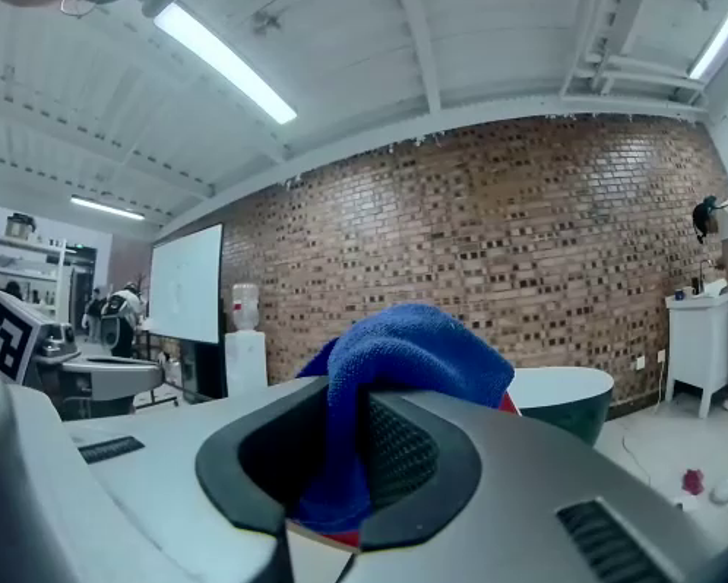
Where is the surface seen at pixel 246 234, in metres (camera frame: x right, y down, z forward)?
(-1.465, -0.695, 2.466)

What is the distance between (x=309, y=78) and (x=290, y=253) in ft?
5.672

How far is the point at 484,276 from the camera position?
5.178ft

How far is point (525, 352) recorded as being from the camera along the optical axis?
1453 millimetres

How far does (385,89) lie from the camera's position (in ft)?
5.381

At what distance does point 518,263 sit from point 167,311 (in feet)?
9.977

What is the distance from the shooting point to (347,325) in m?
1.935

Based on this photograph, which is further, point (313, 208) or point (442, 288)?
point (313, 208)

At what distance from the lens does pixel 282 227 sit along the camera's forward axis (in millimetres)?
2262

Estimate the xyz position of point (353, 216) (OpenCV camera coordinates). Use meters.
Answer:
(-0.097, -0.691, 1.973)

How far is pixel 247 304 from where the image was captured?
6.702ft

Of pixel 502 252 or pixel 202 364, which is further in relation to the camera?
pixel 202 364

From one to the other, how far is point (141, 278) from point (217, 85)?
13.480 ft

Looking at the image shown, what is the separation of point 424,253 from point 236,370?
2.005m

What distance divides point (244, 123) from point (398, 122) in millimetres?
1643

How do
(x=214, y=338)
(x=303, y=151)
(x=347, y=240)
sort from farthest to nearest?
(x=303, y=151) → (x=347, y=240) → (x=214, y=338)

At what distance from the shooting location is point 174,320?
1601 mm

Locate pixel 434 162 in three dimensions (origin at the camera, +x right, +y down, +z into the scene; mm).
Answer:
(647, -1118, 1730)

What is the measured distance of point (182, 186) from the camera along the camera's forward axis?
8.232ft

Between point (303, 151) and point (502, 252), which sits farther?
point (303, 151)

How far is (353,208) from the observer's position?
77.90 inches

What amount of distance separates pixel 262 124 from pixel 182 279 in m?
1.870

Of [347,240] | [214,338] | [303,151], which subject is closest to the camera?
[214,338]
